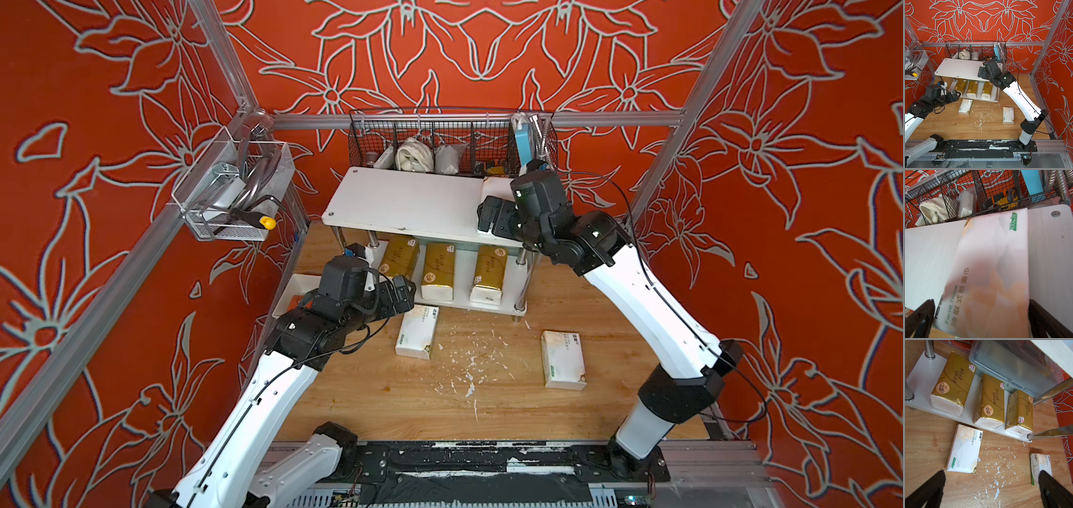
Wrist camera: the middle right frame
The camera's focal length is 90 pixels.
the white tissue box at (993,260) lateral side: right
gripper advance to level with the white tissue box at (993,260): 0.02 m
